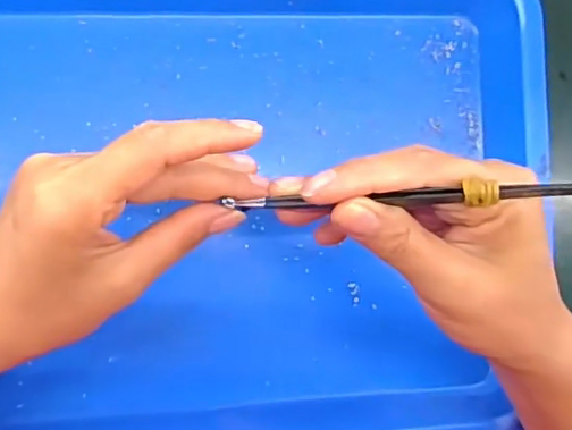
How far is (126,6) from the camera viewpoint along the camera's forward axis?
1.095 feet

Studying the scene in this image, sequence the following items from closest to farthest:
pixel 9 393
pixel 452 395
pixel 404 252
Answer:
pixel 404 252
pixel 9 393
pixel 452 395

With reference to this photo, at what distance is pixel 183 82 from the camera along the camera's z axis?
0.35 m

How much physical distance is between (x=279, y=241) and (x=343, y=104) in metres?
0.09

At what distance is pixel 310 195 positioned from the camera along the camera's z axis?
0.24m

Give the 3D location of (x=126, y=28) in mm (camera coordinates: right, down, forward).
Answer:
(-87, -100, 338)

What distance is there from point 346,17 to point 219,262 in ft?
0.51

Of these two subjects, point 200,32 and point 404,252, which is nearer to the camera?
point 404,252

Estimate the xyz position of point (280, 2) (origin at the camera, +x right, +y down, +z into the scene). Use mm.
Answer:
(-4, -115, 346)

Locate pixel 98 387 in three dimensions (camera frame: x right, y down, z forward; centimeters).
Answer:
(-10.1, 9.2, 33.4)

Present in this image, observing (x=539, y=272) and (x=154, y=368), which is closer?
(x=539, y=272)

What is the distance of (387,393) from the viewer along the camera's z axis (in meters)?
0.36

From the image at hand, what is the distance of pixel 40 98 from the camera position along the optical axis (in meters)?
0.33

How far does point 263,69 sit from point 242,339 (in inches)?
5.94

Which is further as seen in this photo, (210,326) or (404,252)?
(210,326)

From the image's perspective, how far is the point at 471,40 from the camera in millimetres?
380

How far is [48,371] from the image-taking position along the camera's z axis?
1.076 feet

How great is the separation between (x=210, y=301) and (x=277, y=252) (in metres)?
0.05

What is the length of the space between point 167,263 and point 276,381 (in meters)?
0.13

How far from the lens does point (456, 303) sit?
10.03 inches

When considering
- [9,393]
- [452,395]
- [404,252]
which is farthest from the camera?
[452,395]

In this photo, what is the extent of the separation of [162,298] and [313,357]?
9.1cm

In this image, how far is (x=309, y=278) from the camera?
1.182ft
